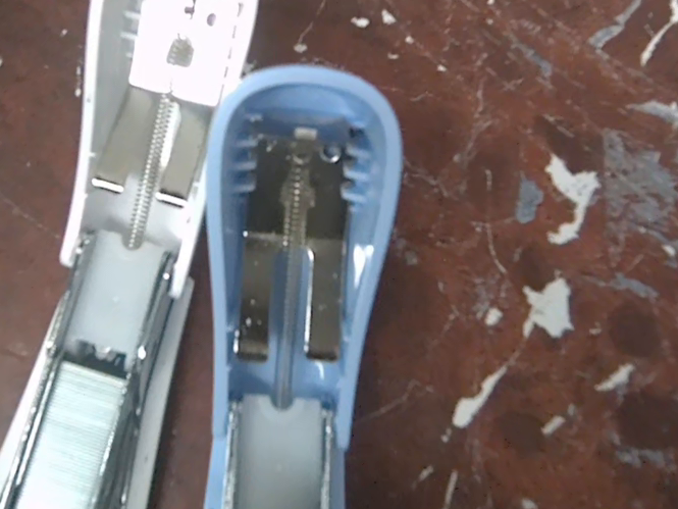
Q: Measure the surface at x=42, y=29 to the surface at x=476, y=430, straight line.
A: 4.7 inches
Q: Measure the surface at x=589, y=214 to the surface at x=585, y=174, straight line.
A: 0.3 inches
Q: Measure the surface at x=255, y=120 to the surface at x=482, y=398, straight line.
A: 2.7 inches
Q: Where along the depth axis is the surface at x=482, y=398, counting from the camera?
A: 5.5 inches
